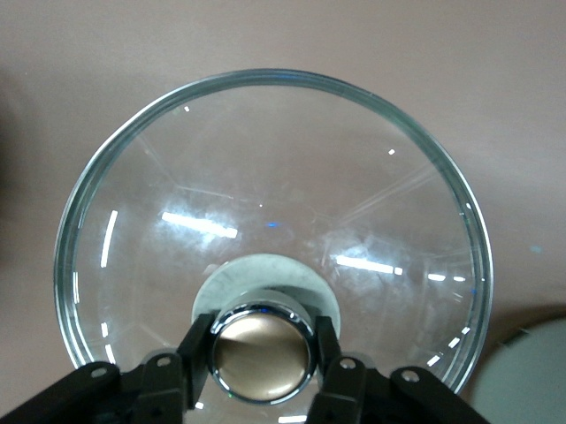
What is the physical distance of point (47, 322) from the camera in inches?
19.12

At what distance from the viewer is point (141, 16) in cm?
38.4

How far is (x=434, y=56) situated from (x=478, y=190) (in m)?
0.16

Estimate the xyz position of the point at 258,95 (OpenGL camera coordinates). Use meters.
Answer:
(-0.024, 0.105, -0.299)

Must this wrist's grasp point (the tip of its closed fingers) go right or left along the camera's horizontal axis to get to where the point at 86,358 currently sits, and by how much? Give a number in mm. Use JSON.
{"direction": "left", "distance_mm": 102}

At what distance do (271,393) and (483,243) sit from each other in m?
0.14

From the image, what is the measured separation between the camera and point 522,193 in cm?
39.0

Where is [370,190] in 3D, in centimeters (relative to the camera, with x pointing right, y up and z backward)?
(8.3, 2.5, -33.5)

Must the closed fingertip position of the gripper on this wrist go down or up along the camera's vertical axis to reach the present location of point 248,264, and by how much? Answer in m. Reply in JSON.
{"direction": "up", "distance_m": 0.041}

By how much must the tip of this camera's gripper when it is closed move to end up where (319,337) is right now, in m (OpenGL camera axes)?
(0.024, 0.013, 0.026)

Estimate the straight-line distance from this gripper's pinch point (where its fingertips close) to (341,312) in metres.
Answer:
0.14

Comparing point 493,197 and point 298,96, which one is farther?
point 493,197

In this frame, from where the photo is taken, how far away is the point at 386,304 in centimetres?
29.2

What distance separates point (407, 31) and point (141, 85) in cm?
30.6

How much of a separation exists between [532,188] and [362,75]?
234mm

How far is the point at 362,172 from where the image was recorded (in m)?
0.33

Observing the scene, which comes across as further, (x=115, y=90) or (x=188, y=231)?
(x=115, y=90)

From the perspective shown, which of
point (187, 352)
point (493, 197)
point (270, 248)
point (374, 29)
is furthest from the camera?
point (493, 197)

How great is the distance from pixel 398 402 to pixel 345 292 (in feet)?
0.60

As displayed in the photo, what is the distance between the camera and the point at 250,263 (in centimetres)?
15.0

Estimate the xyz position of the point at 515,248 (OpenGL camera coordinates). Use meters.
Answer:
(0.273, -0.039, -0.404)

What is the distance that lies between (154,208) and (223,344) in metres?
0.11

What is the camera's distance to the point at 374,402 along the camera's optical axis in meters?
0.10

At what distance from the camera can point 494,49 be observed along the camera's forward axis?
361mm

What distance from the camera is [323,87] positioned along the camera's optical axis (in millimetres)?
175

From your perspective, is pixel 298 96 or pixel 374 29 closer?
pixel 298 96

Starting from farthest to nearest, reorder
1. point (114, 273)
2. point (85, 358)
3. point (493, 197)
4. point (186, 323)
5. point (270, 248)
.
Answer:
point (493, 197) > point (270, 248) > point (186, 323) > point (114, 273) > point (85, 358)
